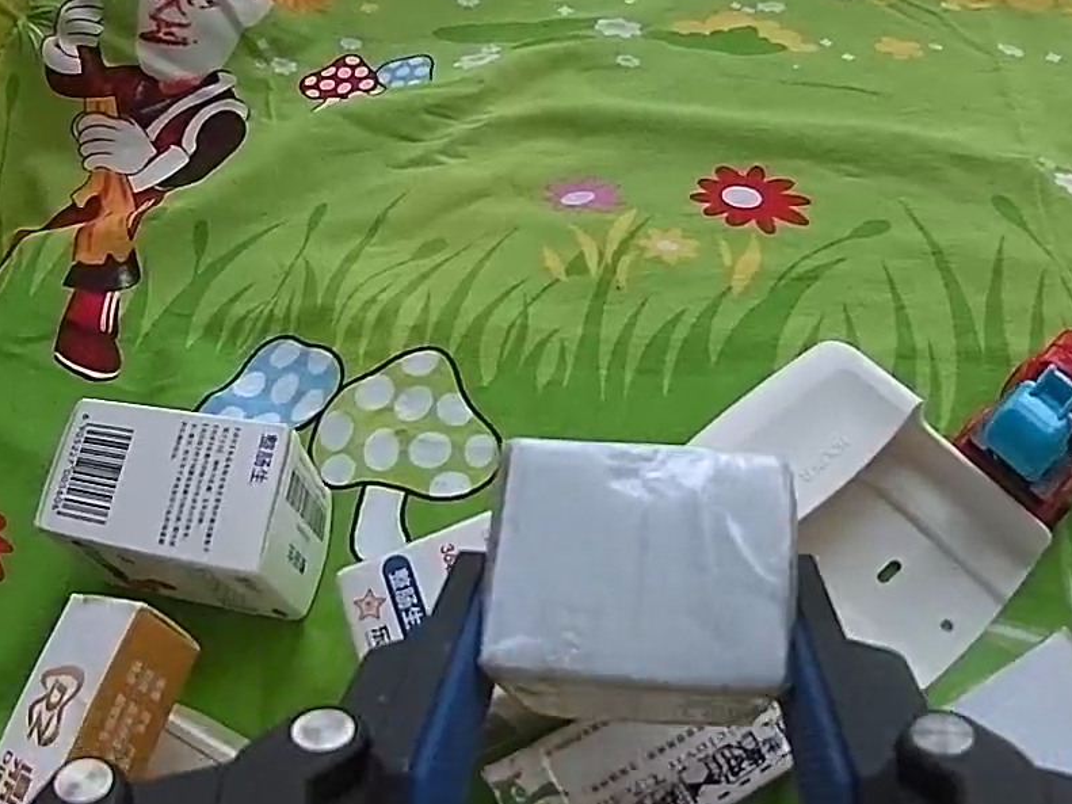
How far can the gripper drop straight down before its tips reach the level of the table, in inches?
2.9 inches

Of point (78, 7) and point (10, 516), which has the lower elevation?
point (10, 516)

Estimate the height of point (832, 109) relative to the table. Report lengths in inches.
0.0 inches

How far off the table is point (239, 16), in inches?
1.4 inches

